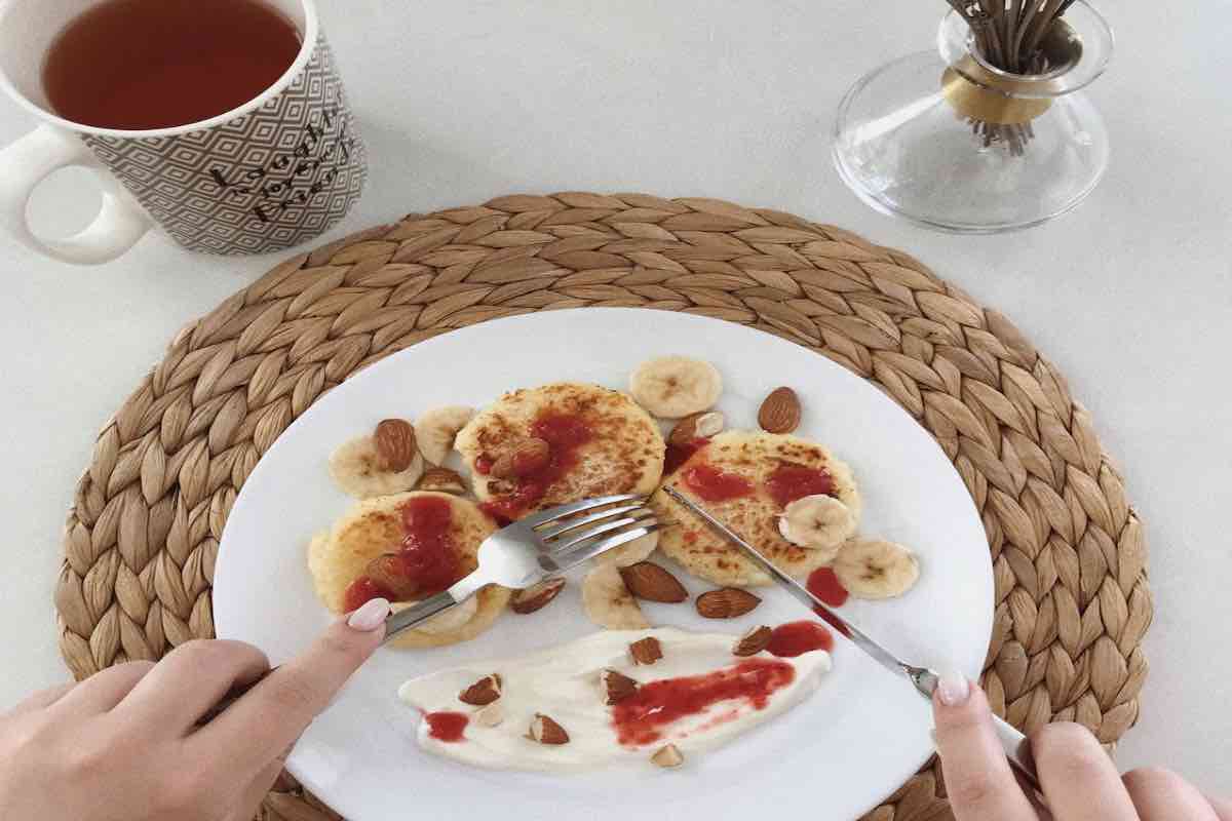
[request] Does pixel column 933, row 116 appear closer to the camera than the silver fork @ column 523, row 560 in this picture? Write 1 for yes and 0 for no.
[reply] 0
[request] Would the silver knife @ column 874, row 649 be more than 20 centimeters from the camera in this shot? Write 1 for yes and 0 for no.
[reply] 1
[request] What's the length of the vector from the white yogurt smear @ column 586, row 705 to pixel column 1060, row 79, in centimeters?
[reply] 26.4 centimeters or so.
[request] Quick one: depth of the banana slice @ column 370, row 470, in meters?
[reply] Maybe 0.567 meters.
